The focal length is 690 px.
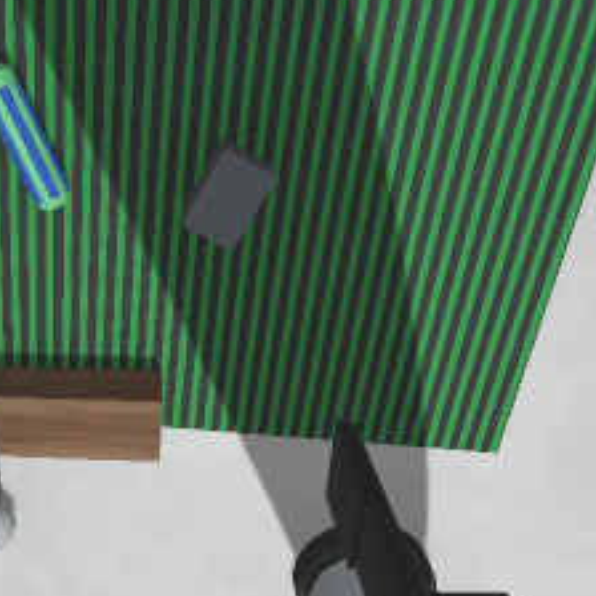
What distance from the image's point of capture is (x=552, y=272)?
1.347 ft

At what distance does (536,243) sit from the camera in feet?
1.321

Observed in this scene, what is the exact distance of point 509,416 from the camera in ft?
1.454

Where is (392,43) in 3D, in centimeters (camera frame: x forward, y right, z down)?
(35.2, 4.0, -11.8)

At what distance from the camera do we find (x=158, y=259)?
1.220ft

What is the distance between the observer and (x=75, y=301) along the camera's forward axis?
0.373 meters

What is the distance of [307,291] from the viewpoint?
1.288 feet

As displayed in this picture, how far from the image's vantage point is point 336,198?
37.5cm

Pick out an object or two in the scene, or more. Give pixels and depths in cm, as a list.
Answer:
- block [227,195]: 33.3 cm
- screwdriver [17,126]: 31.6 cm

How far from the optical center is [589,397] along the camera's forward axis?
44.7 centimetres

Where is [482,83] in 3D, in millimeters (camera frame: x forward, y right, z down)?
(366, 84, -101)
